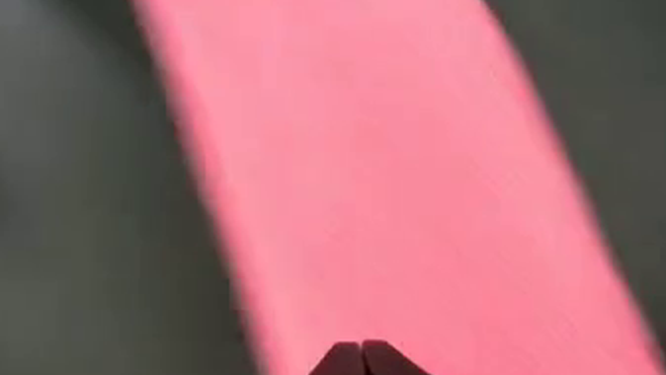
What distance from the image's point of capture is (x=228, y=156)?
218mm

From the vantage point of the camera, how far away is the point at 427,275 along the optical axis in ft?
0.57

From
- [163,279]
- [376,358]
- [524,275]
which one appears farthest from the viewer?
[163,279]

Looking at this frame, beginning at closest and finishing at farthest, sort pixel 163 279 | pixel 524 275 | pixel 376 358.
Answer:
pixel 376 358 → pixel 524 275 → pixel 163 279

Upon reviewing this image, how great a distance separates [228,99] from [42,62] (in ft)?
0.37

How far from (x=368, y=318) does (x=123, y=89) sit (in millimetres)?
142

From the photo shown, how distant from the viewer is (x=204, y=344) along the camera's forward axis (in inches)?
8.00

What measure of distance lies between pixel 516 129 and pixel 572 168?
0.02 m

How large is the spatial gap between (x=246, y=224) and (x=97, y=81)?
10.5 cm

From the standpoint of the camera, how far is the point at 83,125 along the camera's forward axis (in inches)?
10.25

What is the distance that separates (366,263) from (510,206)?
42 mm

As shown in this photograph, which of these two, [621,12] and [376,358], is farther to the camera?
[621,12]

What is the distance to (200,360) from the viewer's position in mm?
202

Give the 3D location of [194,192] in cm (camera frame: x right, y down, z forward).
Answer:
(-4.8, 0.2, 22.2)

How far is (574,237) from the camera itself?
6.36 inches

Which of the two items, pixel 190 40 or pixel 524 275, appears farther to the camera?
pixel 190 40

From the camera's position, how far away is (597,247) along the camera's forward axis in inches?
6.23

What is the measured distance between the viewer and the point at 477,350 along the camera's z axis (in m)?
0.16

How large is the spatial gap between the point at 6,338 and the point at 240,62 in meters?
0.15

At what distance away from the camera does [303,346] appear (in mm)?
186

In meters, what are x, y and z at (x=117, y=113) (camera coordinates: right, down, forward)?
(-0.085, -0.029, 0.252)

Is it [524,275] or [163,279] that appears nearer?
[524,275]

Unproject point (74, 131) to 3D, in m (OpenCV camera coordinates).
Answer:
(-0.107, -0.023, 0.263)
